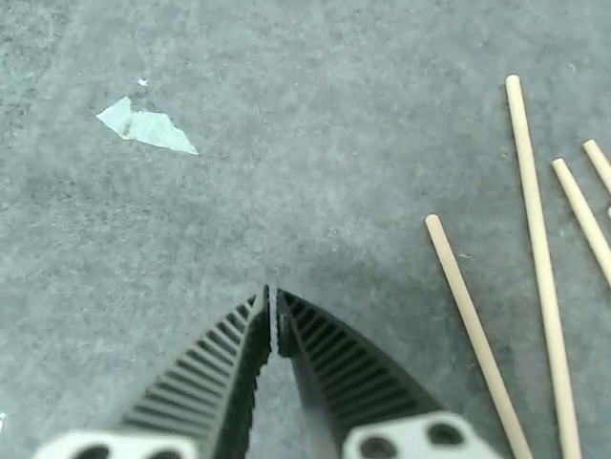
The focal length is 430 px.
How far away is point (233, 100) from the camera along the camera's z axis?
16.6 cm

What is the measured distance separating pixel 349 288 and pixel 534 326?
0.221 feet

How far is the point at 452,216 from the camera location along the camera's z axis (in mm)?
162

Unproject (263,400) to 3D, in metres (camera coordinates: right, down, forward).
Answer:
(-0.011, 0.058, 0.145)

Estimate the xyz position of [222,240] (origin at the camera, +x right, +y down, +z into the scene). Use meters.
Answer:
(-0.027, 0.005, 0.157)

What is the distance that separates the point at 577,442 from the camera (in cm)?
14.9

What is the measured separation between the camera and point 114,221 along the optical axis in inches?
6.15

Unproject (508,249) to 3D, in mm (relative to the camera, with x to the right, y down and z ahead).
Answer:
(78, 8, 161)

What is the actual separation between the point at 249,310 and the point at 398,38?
0.408ft

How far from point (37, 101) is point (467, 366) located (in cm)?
18.5

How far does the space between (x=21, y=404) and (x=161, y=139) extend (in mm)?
103

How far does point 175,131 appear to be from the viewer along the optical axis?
163 millimetres

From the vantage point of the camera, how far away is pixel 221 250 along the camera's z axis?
15.7 centimetres

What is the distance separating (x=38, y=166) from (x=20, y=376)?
74 mm

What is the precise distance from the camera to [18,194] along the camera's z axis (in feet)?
0.516

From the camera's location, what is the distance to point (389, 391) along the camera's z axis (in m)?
0.088

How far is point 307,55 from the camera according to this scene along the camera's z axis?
0.560ft
